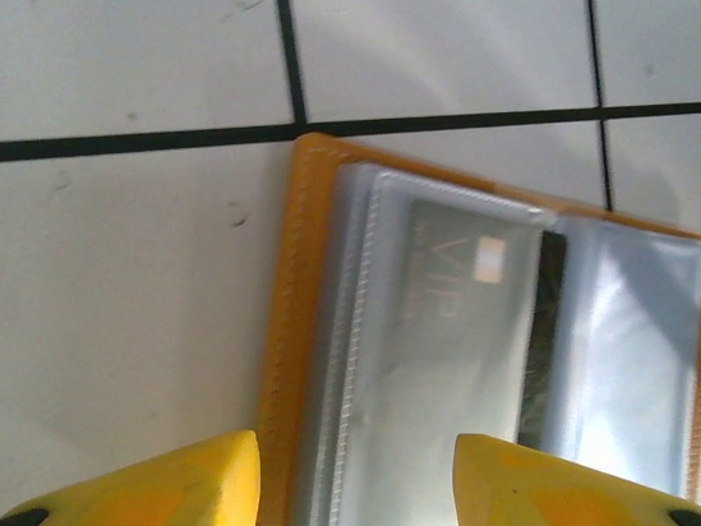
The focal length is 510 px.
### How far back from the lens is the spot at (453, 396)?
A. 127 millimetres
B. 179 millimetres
A

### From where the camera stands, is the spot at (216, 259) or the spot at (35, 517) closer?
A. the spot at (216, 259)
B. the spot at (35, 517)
B

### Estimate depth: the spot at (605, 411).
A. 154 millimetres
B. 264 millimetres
A

